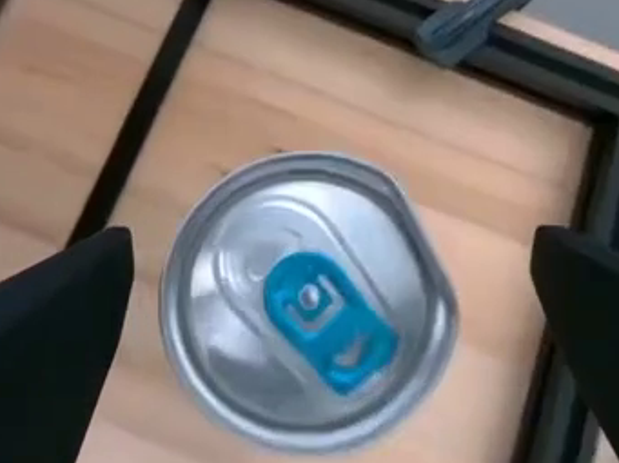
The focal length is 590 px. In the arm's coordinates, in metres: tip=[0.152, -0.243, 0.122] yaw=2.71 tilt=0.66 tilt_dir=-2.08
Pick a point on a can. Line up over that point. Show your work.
Can: pixel (311, 305)
Spot straight below the gripper: (340, 248)
Offset right in the picture ≈ -0.006 m
Offset up in the picture ≈ -0.011 m
Picture right, in the arm's axes = (cos(yaw), sin(yaw)) = (cos(2.71), sin(2.71)) = (-0.908, 0.418)
Picture up, in the arm's axes = (-sin(yaw), cos(yaw)) = (-0.418, -0.908)
Move = offset right · picture right + offset up · picture up = -0.006 · (-0.908, 0.418) + (-0.011) · (-0.418, -0.908) = (0.010, 0.007) m
Target = tip + move = (0.152, -0.243) + (0.010, 0.007) = (0.162, -0.236) m
Length of the move = √(0.010² + 0.007²) = 0.012 m
Lined up to begin with (within 0.02 m)? 0.012 < 0.02, so yes
